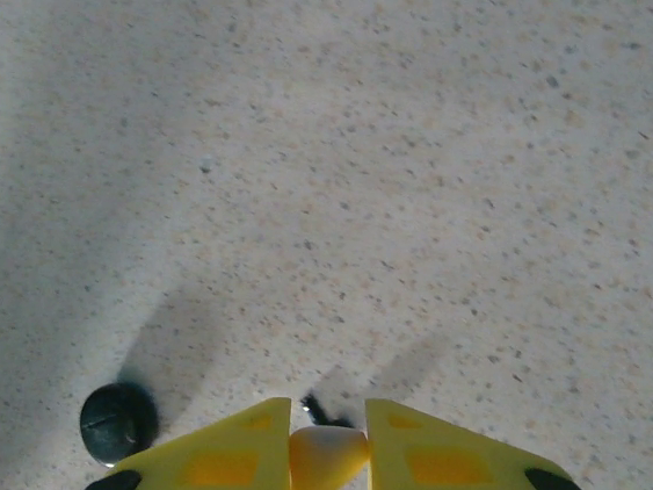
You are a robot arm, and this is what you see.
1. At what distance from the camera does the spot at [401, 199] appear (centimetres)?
The spot at [401, 199] sits about 20.3 centimetres away.
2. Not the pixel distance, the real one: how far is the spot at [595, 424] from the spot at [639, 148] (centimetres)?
About 10.7 centimetres.
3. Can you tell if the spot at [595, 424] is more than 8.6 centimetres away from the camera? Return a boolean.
true
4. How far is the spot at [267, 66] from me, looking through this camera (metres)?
About 0.225 metres from the camera.
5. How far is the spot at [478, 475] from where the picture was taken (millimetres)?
The spot at [478, 475] sits about 65 millimetres away.
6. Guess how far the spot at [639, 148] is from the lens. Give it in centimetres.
Approximately 16.7 centimetres.
